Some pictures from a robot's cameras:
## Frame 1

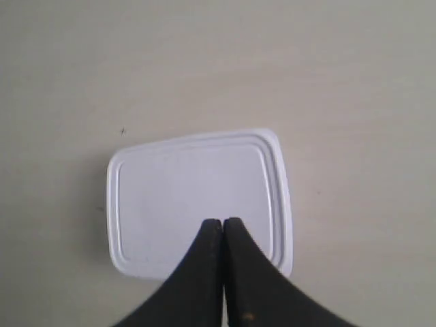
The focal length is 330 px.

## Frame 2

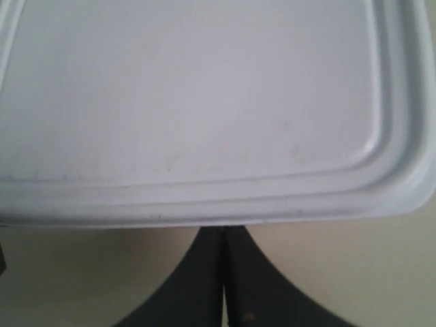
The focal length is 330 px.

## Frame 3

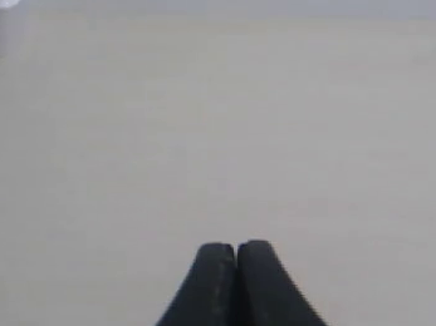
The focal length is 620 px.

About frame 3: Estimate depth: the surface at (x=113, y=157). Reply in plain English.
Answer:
The surface at (x=113, y=157) appears at a camera distance of 19.2in.
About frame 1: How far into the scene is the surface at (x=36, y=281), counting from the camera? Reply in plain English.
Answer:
The distance from the camera to the surface at (x=36, y=281) is 18.9in.
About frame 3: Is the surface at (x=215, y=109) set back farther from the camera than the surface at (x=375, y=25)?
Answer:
No
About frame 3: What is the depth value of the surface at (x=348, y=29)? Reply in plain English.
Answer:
The distance from the camera to the surface at (x=348, y=29) is 28.5in.
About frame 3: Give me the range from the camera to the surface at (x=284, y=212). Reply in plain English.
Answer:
The distance from the camera to the surface at (x=284, y=212) is 17.6in.
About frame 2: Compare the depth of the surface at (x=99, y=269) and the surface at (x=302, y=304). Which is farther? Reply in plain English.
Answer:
Out of the surface at (x=99, y=269) and the surface at (x=302, y=304), the one further from the camera is the surface at (x=99, y=269).
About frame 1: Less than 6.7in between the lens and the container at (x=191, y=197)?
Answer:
No
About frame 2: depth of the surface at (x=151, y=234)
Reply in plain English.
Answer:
The depth of the surface at (x=151, y=234) is 7.6in.
